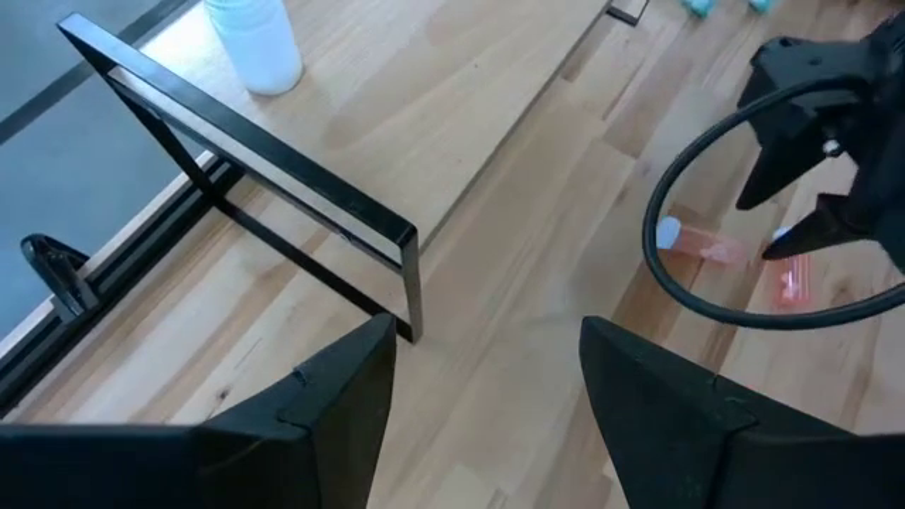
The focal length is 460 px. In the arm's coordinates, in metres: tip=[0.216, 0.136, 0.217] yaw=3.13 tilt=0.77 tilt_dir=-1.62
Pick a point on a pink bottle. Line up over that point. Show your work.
Pink bottle: at (683, 239)
Where the gripper would land: (461, 419)
Offset right in the picture ≈ 0.186 m
Offset up in the picture ≈ 0.140 m
Picture right, in the arm's axes = (cos(yaw), sin(yaw)) = (cos(3.13), sin(3.13)) = (-1.000, 0.012)
Picture up, in the arm's axes = (-sin(yaw), cos(yaw)) = (-0.012, -1.000)
Move = offset right × picture right + offset up × picture up = 0.186 × (-1.000, 0.012) + 0.140 × (-0.012, -1.000) = (-0.188, -0.138) m
New position = tip + move = (0.216, 0.136) + (-0.188, -0.138) = (0.028, -0.002) m
Length of the move = √((-0.188)² + (-0.138)²) = 0.233 m
Lined up to begin with (within 0.02 m)? 0.233 ≥ 0.02, so no
